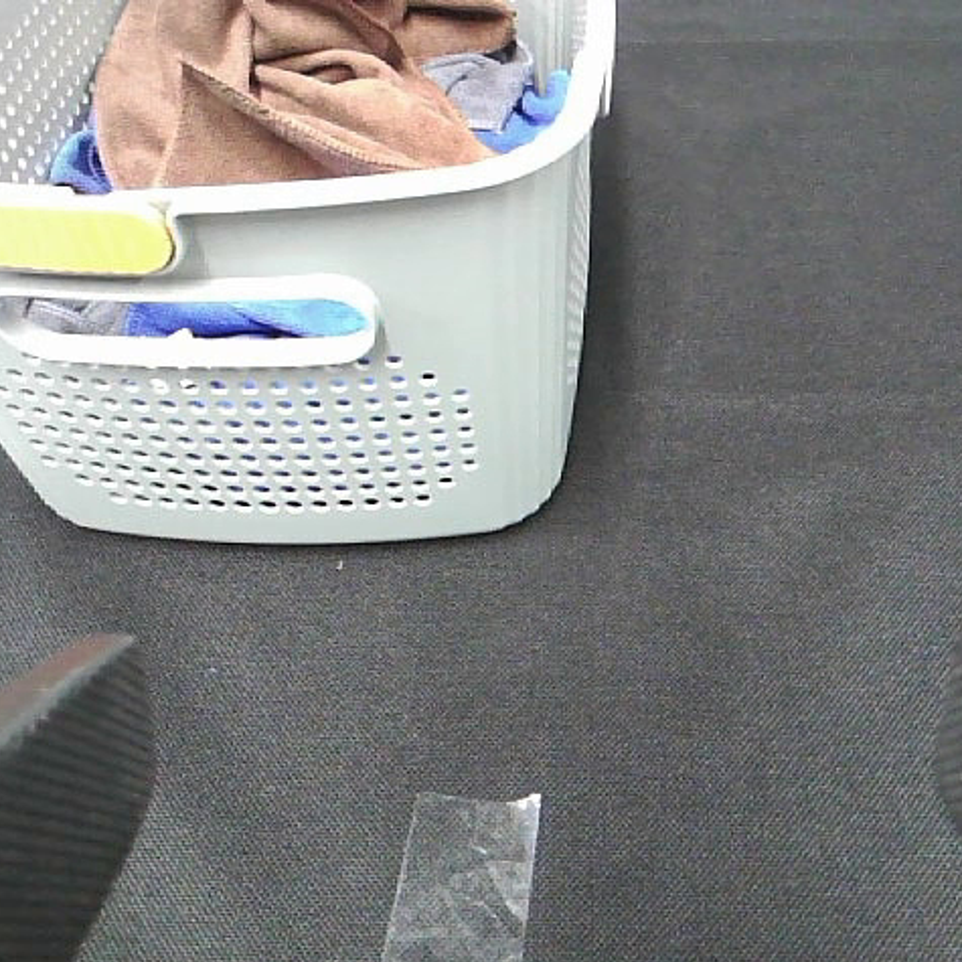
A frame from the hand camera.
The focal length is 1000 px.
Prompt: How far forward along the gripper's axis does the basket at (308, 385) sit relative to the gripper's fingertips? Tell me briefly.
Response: 8.7 in in the pointing direction.

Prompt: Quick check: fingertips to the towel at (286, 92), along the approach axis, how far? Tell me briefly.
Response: Approximately 16.2 in.

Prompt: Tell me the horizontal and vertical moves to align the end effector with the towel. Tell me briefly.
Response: Approximately 4.7 in left and 2.3 in up.

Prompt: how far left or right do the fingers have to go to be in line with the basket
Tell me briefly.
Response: Approximately 3.0 in left.

